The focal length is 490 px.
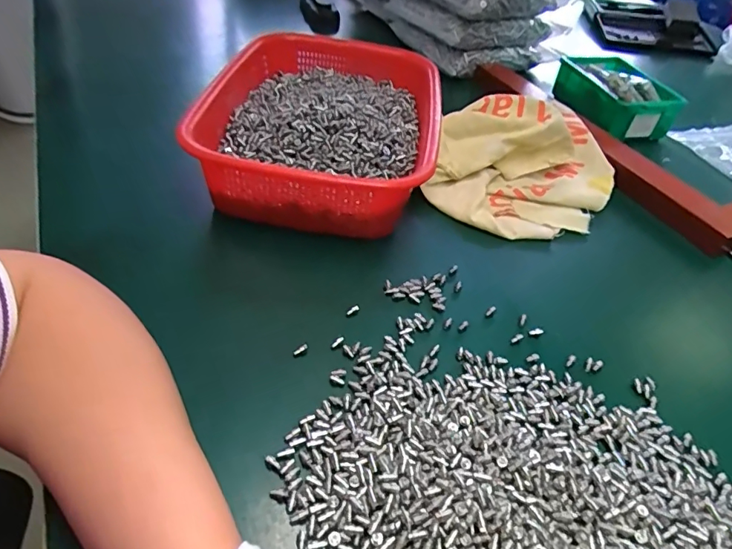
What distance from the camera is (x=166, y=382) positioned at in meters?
0.25

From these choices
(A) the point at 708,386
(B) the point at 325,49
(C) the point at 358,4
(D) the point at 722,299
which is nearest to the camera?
(A) the point at 708,386

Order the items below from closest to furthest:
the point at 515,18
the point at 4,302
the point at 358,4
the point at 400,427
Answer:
the point at 4,302 → the point at 400,427 → the point at 515,18 → the point at 358,4

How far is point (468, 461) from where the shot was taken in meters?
0.27

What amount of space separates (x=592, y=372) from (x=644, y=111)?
15.68 inches

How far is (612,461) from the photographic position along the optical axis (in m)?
0.29

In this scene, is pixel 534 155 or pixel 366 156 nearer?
pixel 366 156

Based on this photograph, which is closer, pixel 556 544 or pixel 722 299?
pixel 556 544

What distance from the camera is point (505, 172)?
0.51 m

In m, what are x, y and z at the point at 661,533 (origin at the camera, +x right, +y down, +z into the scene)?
(0.157, 0.138, 0.260)

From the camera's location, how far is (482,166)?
485 mm

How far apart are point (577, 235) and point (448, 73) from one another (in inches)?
13.78

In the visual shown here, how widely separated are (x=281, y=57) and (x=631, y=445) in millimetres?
499

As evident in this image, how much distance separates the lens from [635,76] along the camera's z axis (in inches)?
24.53

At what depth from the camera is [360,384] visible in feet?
1.02

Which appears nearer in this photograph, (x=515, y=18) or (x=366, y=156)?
(x=366, y=156)

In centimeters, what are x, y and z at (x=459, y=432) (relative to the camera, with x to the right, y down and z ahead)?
(5.5, 9.3, 28.9)

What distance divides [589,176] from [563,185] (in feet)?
0.12

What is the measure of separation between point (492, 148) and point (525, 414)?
0.27 metres

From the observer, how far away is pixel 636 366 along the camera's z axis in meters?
0.35

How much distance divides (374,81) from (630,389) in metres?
0.41

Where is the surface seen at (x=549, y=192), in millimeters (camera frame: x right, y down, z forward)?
(182, -82, 488)

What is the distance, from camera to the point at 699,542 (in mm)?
259
